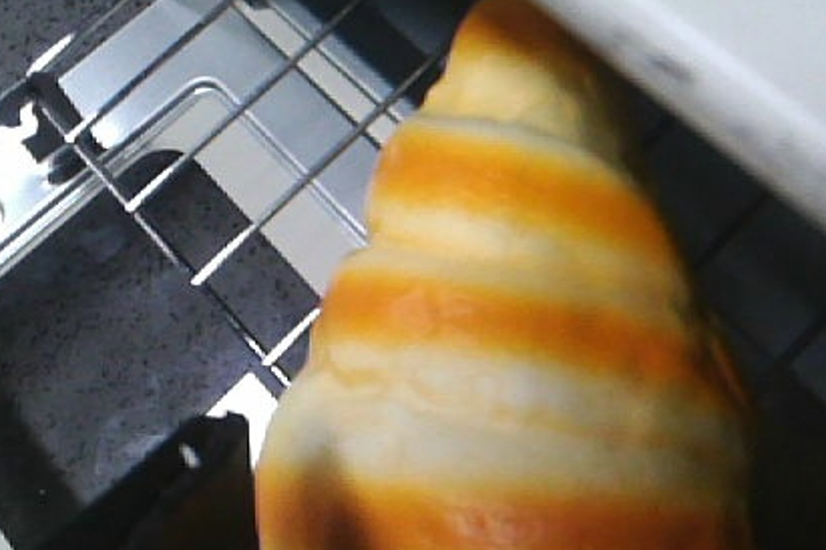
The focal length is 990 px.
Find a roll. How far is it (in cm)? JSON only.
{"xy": [515, 354], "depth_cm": 13.0}
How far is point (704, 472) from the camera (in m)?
0.126
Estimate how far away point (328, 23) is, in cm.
25.8
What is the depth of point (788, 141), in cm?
5.8
